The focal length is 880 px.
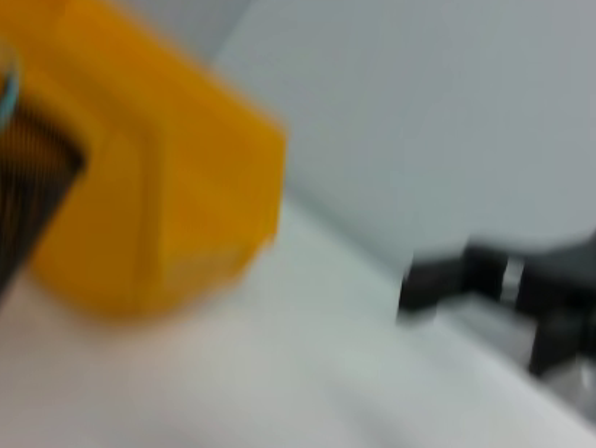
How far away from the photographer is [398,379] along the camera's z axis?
0.633 m

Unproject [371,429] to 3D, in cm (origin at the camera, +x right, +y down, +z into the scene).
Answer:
(4.4, 12.4, 53.9)

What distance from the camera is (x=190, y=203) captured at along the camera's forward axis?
54.2 cm

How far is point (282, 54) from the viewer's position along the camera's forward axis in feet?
2.896

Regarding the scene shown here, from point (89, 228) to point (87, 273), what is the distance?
0.023 m

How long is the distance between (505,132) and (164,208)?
1.628ft

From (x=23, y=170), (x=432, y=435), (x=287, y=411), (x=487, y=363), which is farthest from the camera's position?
(x=487, y=363)

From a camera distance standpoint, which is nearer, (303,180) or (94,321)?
(94,321)

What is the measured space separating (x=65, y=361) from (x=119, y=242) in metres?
0.061

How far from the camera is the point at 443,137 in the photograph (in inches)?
33.36

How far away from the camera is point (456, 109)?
84.0cm

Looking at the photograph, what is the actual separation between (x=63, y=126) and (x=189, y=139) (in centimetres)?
18.6

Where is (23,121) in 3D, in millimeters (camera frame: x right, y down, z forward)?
(-114, -43, 363)

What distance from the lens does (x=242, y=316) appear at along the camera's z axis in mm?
570

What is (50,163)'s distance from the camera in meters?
0.358

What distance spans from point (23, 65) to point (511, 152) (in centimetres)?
51.7

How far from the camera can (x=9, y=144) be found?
364 millimetres

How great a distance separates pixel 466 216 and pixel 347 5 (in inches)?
9.19

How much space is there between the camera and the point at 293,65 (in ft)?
2.890

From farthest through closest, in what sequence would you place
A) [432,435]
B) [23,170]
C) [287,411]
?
[432,435] → [287,411] → [23,170]

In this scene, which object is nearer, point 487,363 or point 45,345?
point 45,345

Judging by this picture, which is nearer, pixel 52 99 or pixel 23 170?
pixel 23 170

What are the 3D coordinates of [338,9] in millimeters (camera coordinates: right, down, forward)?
(39, -209, 860)
